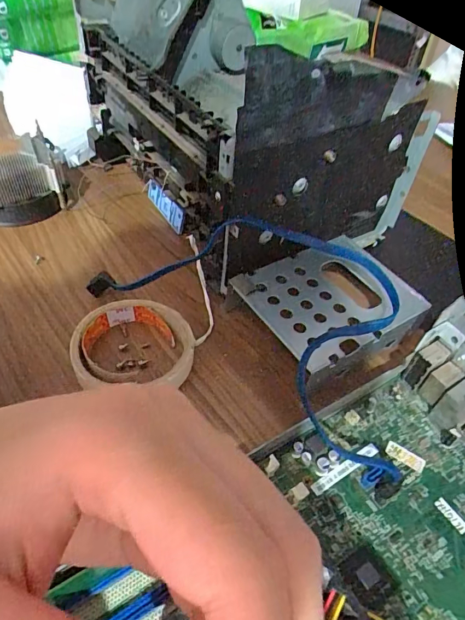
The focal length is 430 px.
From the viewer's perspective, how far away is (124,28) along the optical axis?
49.1 centimetres

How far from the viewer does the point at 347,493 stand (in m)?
0.27

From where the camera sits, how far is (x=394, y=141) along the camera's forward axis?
371 mm

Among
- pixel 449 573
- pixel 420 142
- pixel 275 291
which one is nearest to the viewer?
pixel 449 573

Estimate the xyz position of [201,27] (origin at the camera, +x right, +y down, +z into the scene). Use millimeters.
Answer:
(-35, -320, 483)

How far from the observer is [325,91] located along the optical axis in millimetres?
293

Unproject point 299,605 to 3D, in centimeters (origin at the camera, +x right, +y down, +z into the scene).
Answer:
(1.3, 5.7, 8.2)

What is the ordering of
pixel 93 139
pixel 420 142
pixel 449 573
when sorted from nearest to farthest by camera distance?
pixel 449 573, pixel 420 142, pixel 93 139

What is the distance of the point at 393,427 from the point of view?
301 millimetres

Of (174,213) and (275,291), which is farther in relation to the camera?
(174,213)

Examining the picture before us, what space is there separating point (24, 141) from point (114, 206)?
0.343 feet

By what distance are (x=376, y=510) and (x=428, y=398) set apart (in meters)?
0.10

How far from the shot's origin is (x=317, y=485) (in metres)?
0.27

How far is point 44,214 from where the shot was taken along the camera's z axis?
0.44m

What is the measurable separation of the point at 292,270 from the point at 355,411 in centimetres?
12.5

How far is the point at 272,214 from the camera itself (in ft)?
1.11

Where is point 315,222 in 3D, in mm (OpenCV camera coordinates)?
(72, -77, 374)

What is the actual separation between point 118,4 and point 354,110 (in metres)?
0.30

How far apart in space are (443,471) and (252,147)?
250 mm

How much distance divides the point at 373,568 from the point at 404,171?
0.34m

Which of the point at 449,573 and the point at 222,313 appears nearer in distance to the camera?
the point at 449,573

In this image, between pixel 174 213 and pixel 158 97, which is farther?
pixel 174 213

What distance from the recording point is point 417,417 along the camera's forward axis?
0.31 m
